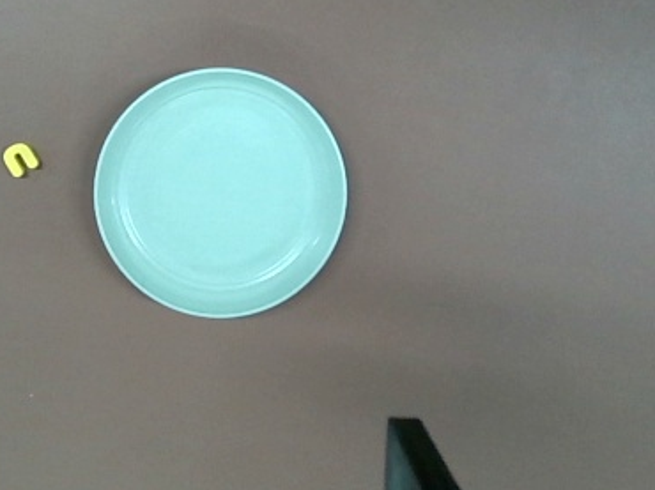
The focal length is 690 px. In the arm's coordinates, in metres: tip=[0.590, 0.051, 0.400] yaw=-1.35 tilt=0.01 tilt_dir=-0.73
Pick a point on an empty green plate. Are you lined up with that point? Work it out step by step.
Empty green plate: at (218, 191)
Going straight down, the gripper lands at: (213, 203)
Gap right in the picture ≈ 0.004 m
Gap up in the picture ≈ 0.009 m
Picture right, in the arm's axes = (cos(yaw), sin(yaw)) = (cos(-1.35), sin(-1.35)) = (0.219, -0.976)
Picture up, in the arm's axes = (-sin(yaw), cos(yaw)) = (0.976, 0.219)
Move = gap right × picture right + gap up × picture up = 0.004 × (0.219, -0.976) + 0.009 × (0.976, 0.219) = (0.010, -0.002) m
New position = tip + move = (0.590, 0.051) + (0.010, -0.002) = (0.600, 0.049) m
Distance to move = √(0.010² + (-0.002)²) = 0.010 m
Lined up (within 0.02 m)? 0.010 < 0.02, so yes
